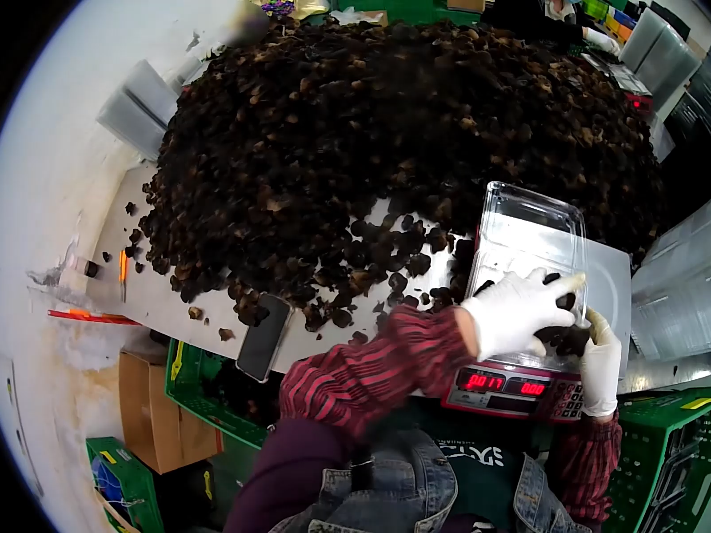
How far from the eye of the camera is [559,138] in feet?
1.125

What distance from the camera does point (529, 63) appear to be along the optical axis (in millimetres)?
340

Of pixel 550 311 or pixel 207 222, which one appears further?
pixel 207 222

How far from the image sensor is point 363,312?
484mm

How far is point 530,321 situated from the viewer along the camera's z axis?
22.5 centimetres

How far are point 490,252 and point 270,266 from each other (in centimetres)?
39.3

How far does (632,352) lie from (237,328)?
858 millimetres

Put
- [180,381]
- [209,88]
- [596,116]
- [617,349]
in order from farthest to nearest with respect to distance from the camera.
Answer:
[180,381]
[209,88]
[596,116]
[617,349]

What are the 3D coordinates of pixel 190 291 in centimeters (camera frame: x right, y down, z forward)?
(-40.7, 5.5, 57.8)

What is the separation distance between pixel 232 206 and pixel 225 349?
29.7cm

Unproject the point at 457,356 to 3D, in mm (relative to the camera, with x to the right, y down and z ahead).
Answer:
(91, 82, 226)

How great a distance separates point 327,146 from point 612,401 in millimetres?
615

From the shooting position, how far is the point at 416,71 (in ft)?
1.306

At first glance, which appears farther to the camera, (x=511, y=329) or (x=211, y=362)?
(x=211, y=362)

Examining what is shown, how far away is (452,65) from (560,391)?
0.590 metres

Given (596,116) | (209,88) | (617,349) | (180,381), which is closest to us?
(617,349)

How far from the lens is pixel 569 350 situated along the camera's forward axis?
0.821 feet

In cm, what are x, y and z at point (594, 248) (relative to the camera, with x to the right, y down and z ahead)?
(39.0, -3.7, 32.1)

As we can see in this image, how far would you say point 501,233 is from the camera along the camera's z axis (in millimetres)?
361

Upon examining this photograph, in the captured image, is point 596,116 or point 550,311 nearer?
point 550,311

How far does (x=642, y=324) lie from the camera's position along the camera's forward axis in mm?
287

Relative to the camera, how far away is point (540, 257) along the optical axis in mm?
341

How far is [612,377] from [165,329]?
0.902m
